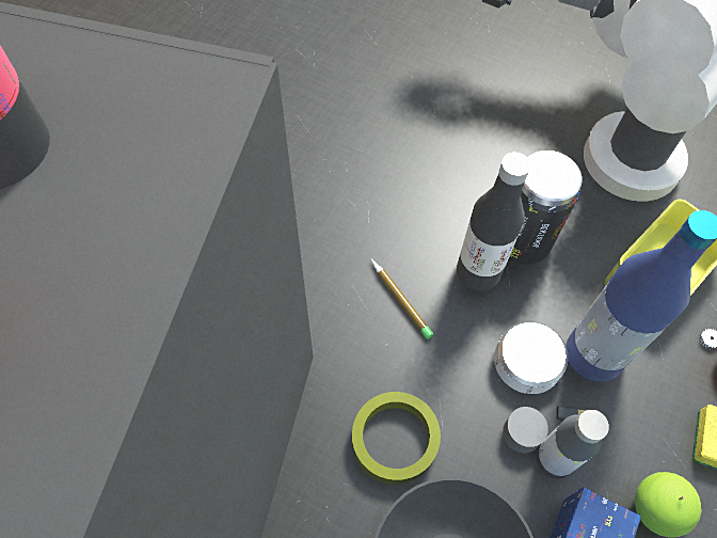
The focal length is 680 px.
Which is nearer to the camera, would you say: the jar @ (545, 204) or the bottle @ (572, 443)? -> the bottle
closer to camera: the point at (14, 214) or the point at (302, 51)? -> the point at (14, 214)
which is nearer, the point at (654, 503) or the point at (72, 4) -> the point at (654, 503)
